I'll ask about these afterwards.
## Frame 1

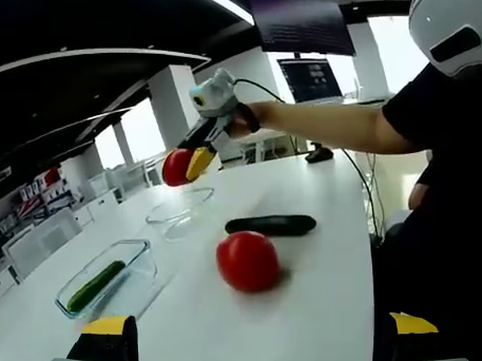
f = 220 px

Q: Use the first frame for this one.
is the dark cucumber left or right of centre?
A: left
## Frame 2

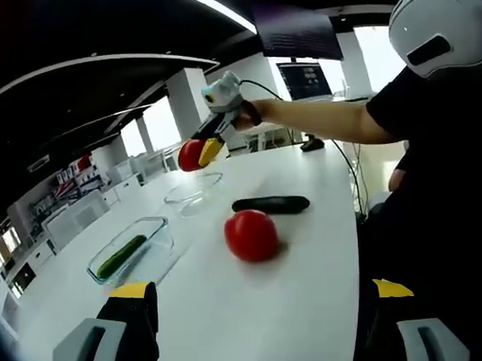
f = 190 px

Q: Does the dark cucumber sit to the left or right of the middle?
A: left
